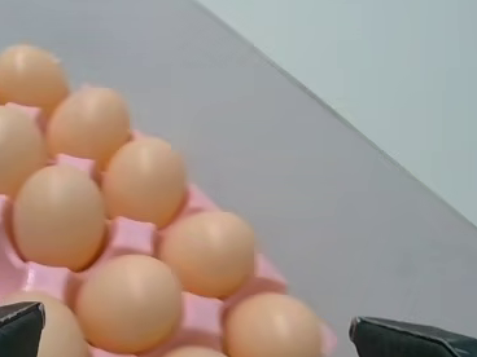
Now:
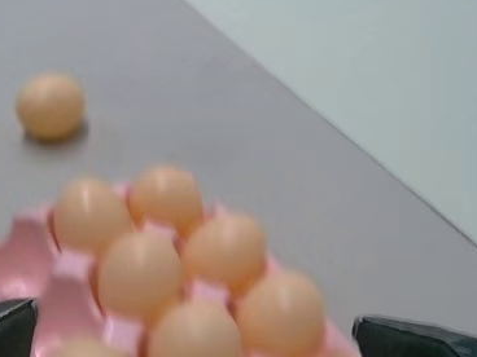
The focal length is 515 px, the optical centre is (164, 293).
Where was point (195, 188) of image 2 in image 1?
[57, 67]
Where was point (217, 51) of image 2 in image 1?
out of view
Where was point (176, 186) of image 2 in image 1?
[37, 65]
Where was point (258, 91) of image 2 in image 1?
out of view
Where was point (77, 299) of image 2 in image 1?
out of view
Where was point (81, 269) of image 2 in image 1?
out of view
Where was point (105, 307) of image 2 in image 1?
out of view
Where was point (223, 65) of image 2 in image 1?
out of view
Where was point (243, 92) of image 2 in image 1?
out of view
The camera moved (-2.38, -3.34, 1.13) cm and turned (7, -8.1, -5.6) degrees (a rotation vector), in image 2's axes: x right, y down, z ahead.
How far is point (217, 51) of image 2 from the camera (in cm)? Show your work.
Same point in image 1: out of view, so can't triangulate
Estimated depth ≈ 46.6 cm
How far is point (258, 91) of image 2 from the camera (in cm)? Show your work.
Same point in image 1: out of view, so can't triangulate
Estimated depth ≈ 42.6 cm
